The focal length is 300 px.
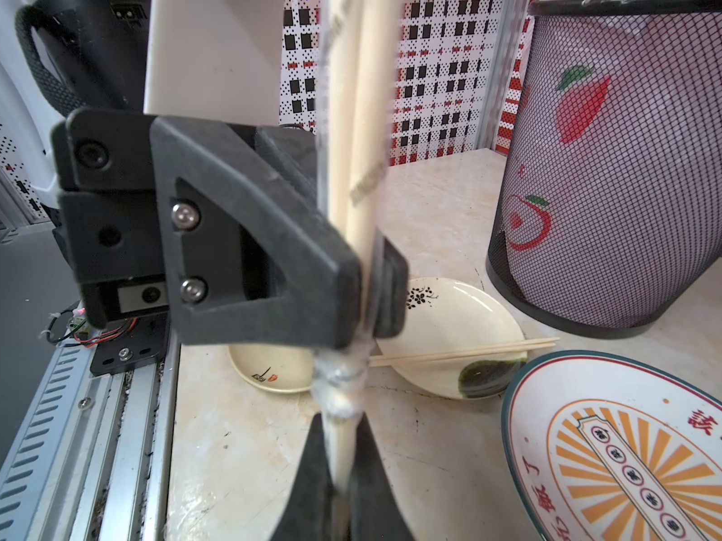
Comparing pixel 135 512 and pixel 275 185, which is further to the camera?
pixel 135 512

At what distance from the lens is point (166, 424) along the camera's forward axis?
0.855 feet

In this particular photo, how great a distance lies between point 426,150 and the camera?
2.593ft

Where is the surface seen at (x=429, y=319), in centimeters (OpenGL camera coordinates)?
(7.7, -5.3, -36.0)

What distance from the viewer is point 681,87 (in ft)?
0.719

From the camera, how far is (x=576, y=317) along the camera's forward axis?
34.6 cm

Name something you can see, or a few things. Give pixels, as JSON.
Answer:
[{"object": "wrapper", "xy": [340, 380]}]

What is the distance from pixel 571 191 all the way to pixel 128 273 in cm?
33.6

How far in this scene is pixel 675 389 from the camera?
0.941 ft

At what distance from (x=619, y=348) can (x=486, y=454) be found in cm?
20.1

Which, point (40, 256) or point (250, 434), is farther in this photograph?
point (40, 256)

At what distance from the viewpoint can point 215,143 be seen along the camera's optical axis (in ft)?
0.238

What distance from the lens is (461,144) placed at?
82.2 cm

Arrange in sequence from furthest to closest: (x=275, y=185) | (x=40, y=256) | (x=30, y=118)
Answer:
(x=40, y=256), (x=30, y=118), (x=275, y=185)

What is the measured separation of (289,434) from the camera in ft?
0.859

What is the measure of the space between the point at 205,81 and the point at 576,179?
303mm

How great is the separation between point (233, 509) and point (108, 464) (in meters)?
0.118

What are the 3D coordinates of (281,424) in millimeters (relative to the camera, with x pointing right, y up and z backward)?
(-72, -128, -268)
